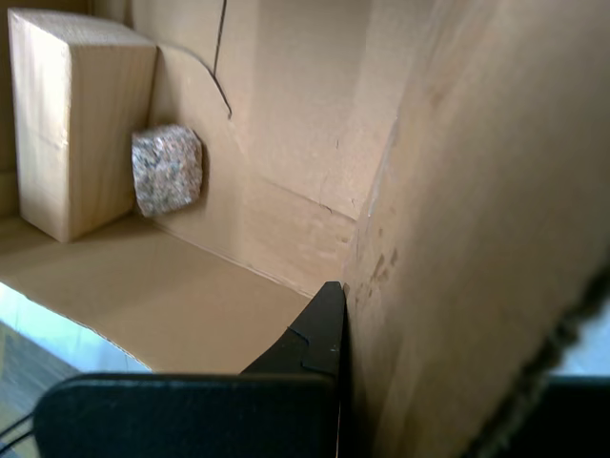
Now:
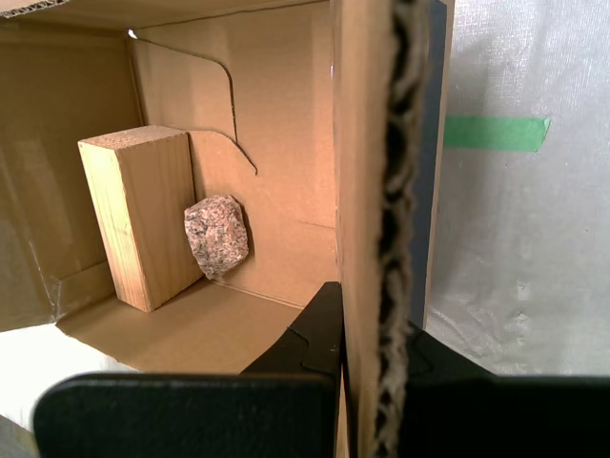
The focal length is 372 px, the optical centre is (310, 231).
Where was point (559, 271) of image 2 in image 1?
out of view
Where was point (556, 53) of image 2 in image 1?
out of view
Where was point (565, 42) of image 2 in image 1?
out of view
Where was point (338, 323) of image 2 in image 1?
on the gripper
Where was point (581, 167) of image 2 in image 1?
out of view
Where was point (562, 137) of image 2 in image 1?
out of view
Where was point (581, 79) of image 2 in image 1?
out of view
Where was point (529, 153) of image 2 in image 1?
out of view
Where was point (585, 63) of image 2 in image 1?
out of view
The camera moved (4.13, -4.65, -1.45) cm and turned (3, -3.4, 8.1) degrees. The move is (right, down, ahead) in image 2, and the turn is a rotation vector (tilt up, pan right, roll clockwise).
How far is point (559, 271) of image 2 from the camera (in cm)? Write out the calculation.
Same point in image 1: out of view, so can't triangulate
Depth ~ 21.4 cm
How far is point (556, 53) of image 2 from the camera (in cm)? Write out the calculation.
Same point in image 1: out of view, so can't triangulate
Depth ~ 20.0 cm
